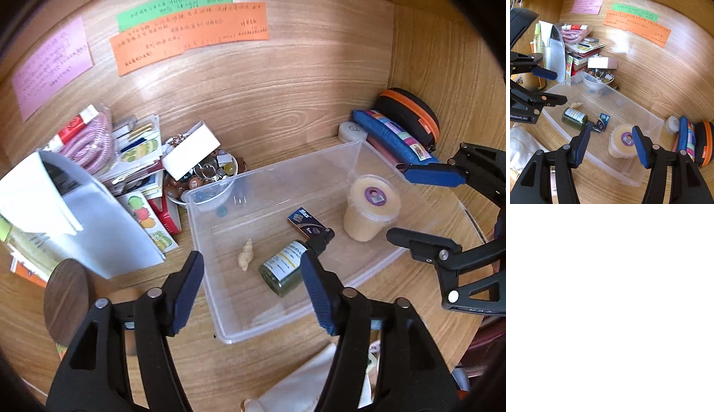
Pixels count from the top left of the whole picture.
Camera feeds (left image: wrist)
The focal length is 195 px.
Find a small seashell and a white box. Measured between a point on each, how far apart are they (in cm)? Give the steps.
Small seashell: at (245, 255), depth: about 22.0 cm
White box: at (189, 152), depth: about 21.7 cm
Gap across the image: about 13.8 cm
Depth gap = 22.0 - 21.7 = 0.3 cm
Distance = sqrt(gap across the image^2 + depth gap^2) = sqrt(13.8^2 + 0.3^2) = 13.8 cm
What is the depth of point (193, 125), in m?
0.263
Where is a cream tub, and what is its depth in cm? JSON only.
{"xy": [370, 206], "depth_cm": 18.4}
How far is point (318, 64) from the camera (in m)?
0.255
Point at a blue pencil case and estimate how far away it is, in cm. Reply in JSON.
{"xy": [396, 139], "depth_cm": 27.4}
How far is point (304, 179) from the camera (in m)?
0.261
